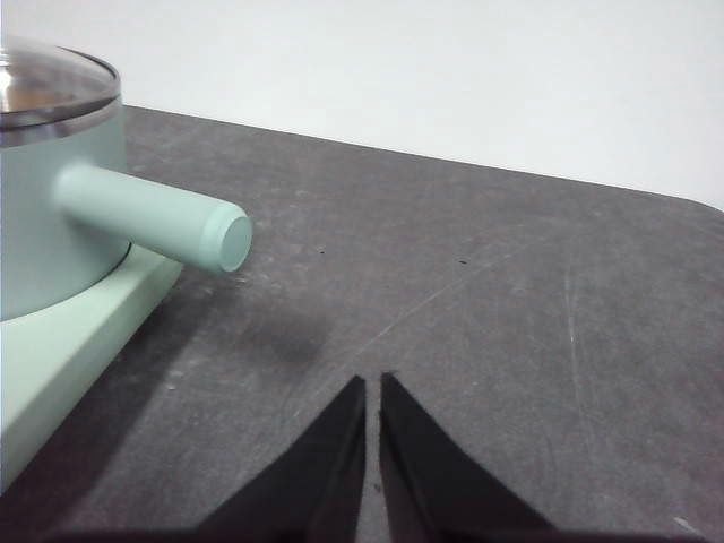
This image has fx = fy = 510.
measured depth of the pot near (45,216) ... 223 mm
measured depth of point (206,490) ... 237 mm
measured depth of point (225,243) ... 210 mm
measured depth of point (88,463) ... 240 mm
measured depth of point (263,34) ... 658 mm
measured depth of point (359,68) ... 666 mm
